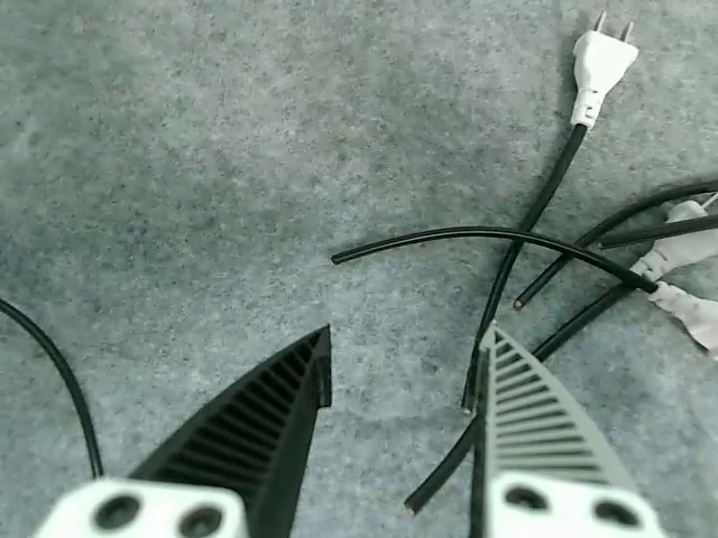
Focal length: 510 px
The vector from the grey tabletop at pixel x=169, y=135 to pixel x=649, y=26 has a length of 8.3 inches.
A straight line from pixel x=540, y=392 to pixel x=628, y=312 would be 4.8 inches long.
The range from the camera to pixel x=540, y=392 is 3.9 inches.
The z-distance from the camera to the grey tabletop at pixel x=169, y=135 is 8.0 inches.
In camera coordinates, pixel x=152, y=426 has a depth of 7.2 inches.
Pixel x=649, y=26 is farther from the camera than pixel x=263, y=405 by 4.8 inches.
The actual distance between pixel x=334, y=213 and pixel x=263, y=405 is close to 4.4 inches.
